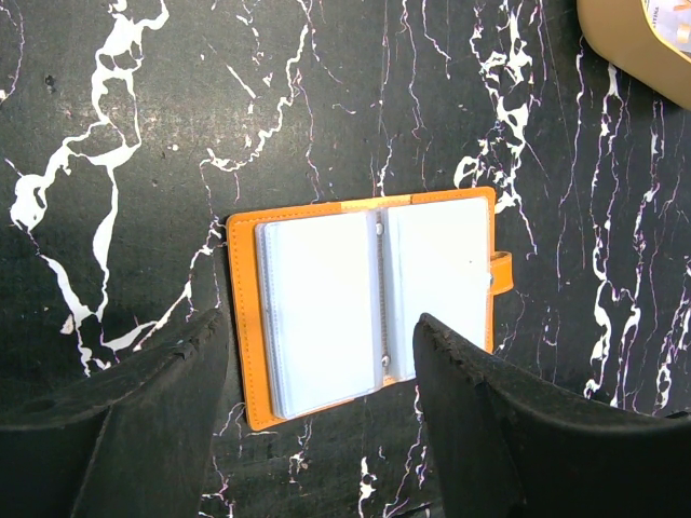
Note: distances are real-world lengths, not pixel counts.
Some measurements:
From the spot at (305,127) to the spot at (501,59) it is 13.6 cm.
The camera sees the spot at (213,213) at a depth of 20.2 cm.
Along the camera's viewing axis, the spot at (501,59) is 27.6 cm out.
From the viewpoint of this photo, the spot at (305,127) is 21.9 cm away.
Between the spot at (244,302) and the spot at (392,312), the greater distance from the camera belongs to the spot at (392,312).
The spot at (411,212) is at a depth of 24.1 cm.
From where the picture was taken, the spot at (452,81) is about 26.0 cm away.
